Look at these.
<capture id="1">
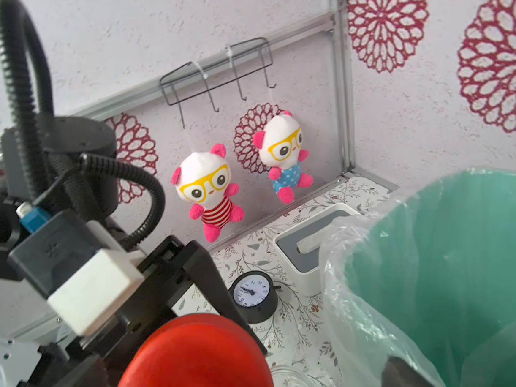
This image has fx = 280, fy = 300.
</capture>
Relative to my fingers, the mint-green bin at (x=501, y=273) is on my right.
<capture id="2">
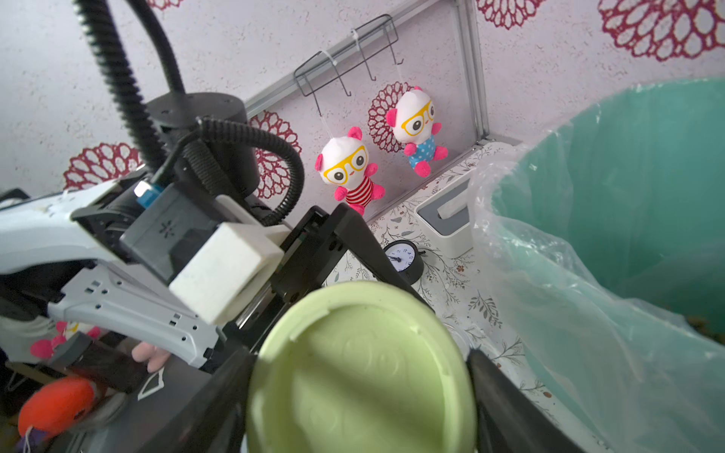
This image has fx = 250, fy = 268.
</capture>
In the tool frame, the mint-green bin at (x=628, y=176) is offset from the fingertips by 27.0cm right, 1.1cm up and 18.8cm forward.
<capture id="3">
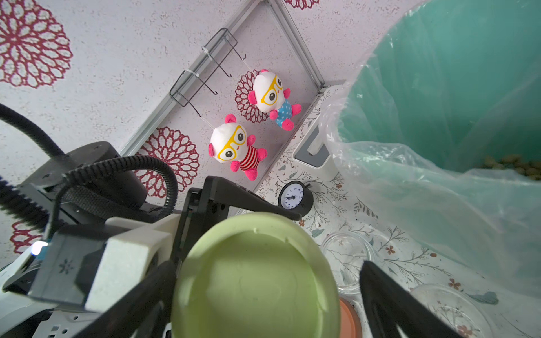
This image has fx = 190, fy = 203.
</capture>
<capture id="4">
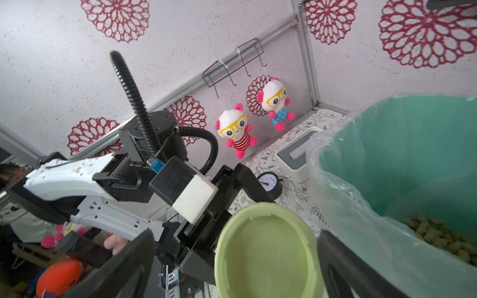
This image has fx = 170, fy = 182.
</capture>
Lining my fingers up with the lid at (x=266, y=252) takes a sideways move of 2.1cm right.
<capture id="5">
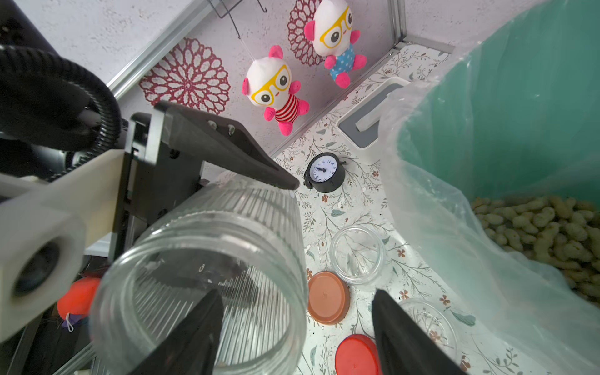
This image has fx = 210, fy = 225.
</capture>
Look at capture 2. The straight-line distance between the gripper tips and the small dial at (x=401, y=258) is 43.1cm.
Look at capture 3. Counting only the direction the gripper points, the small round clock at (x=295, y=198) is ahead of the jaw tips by 34.4cm.
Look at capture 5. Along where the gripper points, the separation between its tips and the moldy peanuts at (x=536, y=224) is 15.3cm.
